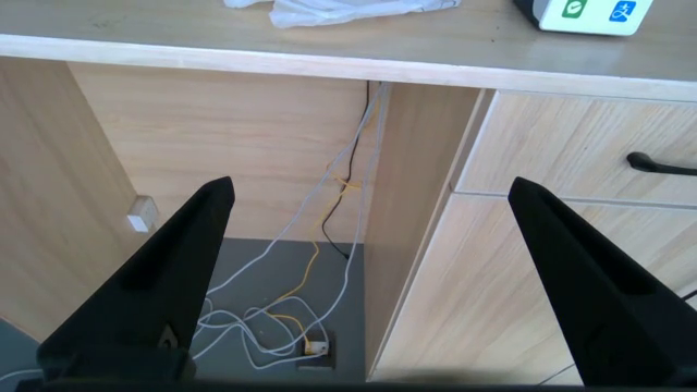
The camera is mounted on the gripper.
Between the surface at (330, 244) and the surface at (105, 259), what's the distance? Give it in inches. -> 26.8
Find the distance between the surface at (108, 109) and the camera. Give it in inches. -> 36.3
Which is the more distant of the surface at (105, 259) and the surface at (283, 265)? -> surface at (283, 265)
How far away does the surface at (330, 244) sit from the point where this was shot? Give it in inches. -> 51.7
